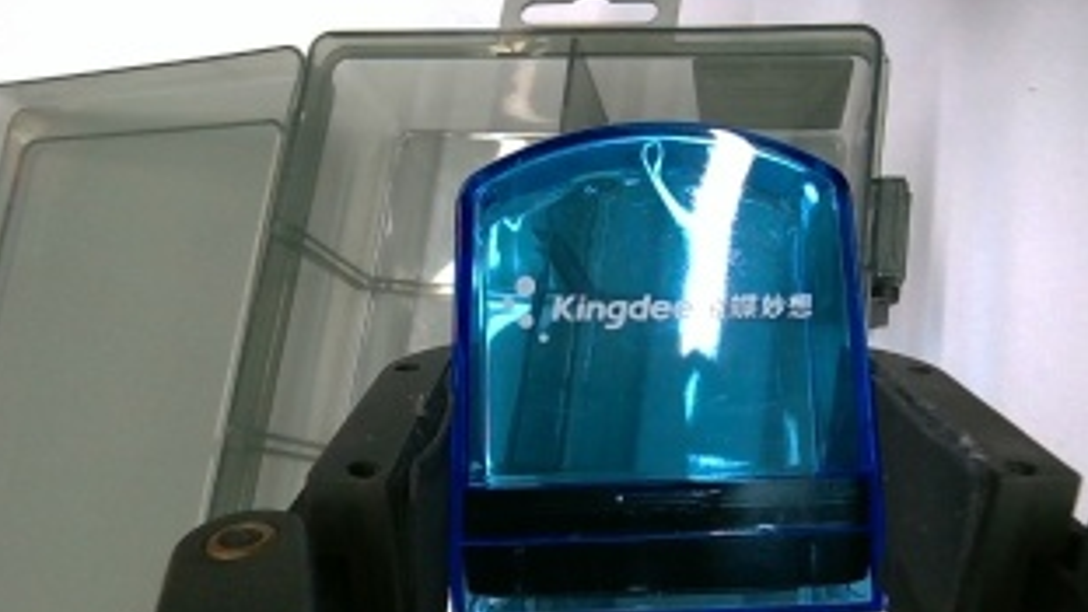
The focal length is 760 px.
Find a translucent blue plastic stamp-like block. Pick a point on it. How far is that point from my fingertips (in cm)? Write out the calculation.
Where the fingertips would meet: pixel (674, 449), depth ≈ 11.2 cm
Translucent blue plastic stamp-like block: pixel (662, 456), depth ≈ 8.3 cm
Forward = object depth - fingertip depth = 8.3 - 11.2 = -2.9 cm
Right of the fingertips ≈ -0.4 cm
Down from the fingertips ≈ -0.1 cm
Distance = sqrt(forward^2 + right^2 + down^2) = sqrt((-2.9)^2 + (-0.4)^2 + (-0.1)^2) = 2.9 cm
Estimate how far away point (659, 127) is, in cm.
8.5
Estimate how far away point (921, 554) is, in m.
0.08
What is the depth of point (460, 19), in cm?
22.0
